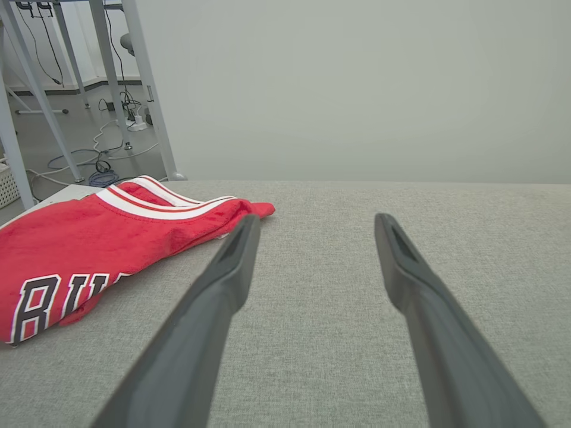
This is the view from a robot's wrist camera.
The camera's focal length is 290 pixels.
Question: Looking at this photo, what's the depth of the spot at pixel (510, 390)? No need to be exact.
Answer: 5 cm.

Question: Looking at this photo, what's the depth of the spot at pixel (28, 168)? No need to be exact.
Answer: 138 cm.

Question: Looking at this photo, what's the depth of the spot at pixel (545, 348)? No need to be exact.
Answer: 21 cm.

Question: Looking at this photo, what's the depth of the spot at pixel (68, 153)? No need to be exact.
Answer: 119 cm.

